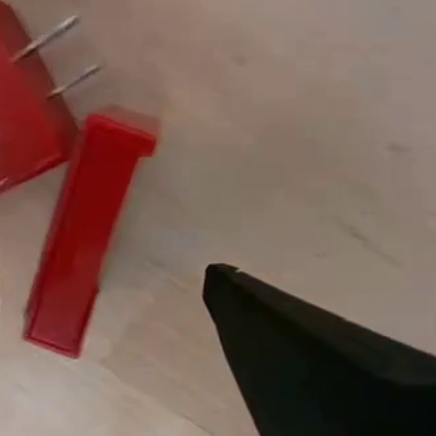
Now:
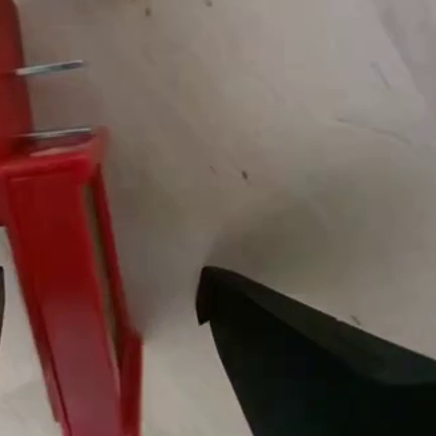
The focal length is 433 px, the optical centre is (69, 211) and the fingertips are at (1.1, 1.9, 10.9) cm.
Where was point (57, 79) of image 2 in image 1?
[63, 46]
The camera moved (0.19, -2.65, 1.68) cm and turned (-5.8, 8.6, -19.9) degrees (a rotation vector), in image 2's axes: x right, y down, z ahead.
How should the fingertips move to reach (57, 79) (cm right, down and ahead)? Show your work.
In image 1: (63, 46)
Lens distortion: small
Corrected for the turn = (63, 46) rotated by (5.8, -8.6, 19.9) degrees = (64, -9)
Shift in y = -9 - 79 = -88 px
Pixels from centre = -9 - 211 = -220 px
Depth = (focal length * move down - pixels from centre * move ahead) / shift = (433 * (-2.65) - (-220) * 1.68) / (-88) = (-1147.45 - (-369.6)) / (-88) = -777.85 / (-88) = 8.8 cm
Right of the camera = (x - centre x) * depth / focal length = (57 - 69) * 8.8 / 433 = -0.2 cm
Down from the camera = (y - centre y) * depth / focal length = (79 - 211) * 8.8 / 433 = -2.7 cm
From the fingertips = (right, down, depth) - fingertips = (-0.2, -2.7, 8.8) - (1.1, 1.9, 10.9) = (-1.3, -4.6, -2.1) cm
Between the fingers? no
